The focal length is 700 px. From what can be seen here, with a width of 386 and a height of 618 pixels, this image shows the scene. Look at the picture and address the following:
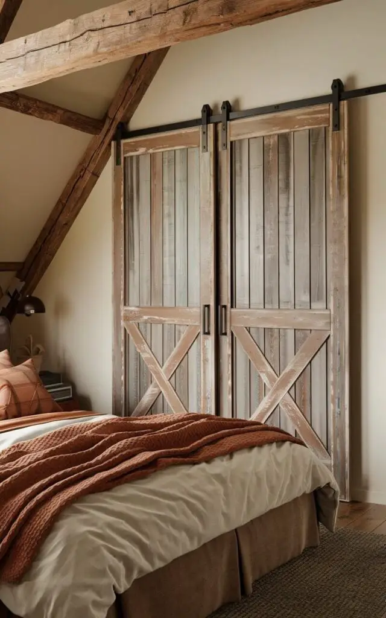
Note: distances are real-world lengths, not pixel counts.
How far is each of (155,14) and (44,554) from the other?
2.04m

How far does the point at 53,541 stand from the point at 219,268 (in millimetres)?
2697

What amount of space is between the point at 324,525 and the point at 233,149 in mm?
2426

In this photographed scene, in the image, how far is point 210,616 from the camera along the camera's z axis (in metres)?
2.73

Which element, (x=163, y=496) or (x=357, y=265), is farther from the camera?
(x=357, y=265)

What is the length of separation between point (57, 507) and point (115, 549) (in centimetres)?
24

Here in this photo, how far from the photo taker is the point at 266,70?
14.7ft

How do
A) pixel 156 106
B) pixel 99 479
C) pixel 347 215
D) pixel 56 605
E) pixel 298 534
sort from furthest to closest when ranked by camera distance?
pixel 156 106 > pixel 347 215 > pixel 298 534 > pixel 99 479 > pixel 56 605

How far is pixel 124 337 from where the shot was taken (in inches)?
200

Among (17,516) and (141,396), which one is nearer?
(17,516)

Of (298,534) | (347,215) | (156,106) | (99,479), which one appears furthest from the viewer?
(156,106)

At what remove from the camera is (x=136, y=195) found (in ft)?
16.4

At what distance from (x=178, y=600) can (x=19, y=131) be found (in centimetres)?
335

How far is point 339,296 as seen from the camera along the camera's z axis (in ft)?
13.6

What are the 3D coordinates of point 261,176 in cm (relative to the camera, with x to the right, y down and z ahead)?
(44, -85, 445)

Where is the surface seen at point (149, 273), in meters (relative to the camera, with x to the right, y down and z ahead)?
(-0.31, -0.26, 4.97)

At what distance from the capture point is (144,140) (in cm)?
495

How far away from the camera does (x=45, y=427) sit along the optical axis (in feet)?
11.3

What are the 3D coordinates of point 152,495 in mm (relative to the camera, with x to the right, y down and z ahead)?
(-149, 679, 2543)

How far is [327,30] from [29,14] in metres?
1.82

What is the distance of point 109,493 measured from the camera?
2.48 meters

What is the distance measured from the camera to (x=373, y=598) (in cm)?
286

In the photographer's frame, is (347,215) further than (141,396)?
No
